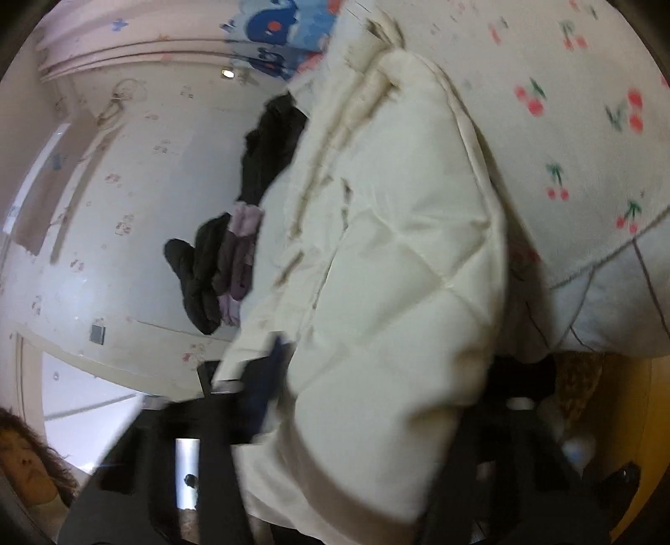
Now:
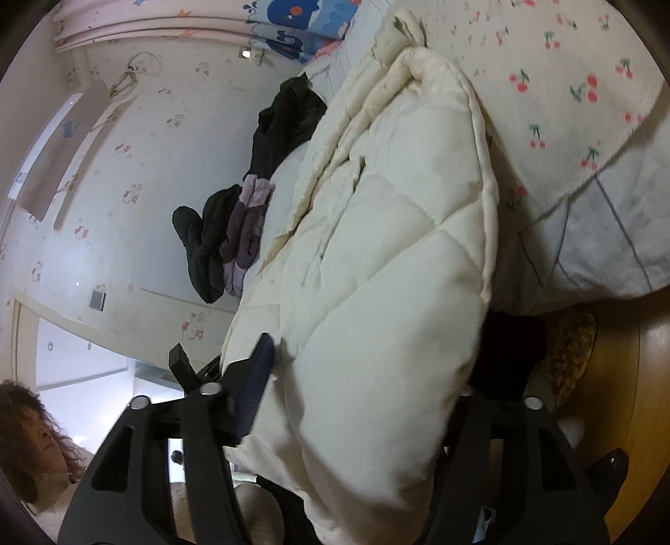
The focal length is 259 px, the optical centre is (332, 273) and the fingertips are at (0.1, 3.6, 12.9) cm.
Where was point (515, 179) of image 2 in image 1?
[524, 239]
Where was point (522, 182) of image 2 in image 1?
[532, 245]
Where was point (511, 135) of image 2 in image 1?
[522, 177]
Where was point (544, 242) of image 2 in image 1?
[555, 311]
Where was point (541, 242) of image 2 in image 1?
[552, 311]
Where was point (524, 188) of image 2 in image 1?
[534, 252]
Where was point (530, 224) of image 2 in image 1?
[541, 294]
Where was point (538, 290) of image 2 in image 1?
[545, 350]
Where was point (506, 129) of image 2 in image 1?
[515, 168]
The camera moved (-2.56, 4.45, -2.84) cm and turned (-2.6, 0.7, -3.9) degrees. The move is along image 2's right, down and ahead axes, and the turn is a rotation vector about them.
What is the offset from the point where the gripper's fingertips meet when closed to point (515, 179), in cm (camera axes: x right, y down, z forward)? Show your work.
Same point in image 1: (524, 239)
Lens distortion: too large to triangulate
Depth by eye: about 12.3 cm
Right of the camera: about 11.4 cm
Down from the camera: about -5.8 cm
Offset = (right, down, depth) - fingertips = (11.4, -5.8, 12.3) - (0.1, 3.6, 12.9) = (11.3, -9.4, -0.6) cm
Would closing now pinch that exact spot? no
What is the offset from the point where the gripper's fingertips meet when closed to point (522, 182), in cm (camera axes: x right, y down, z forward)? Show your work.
Same point in image 1: (532, 245)
Lens distortion: too large to triangulate
Depth by eye: about 12.0 cm
Right of the camera: about 11.7 cm
Down from the camera: about -5.5 cm
Offset = (right, down, depth) - fingertips = (11.7, -5.5, 12.0) - (0.1, 3.6, 12.9) = (11.6, -9.1, -0.9) cm
Would closing now pinch that exact spot? no
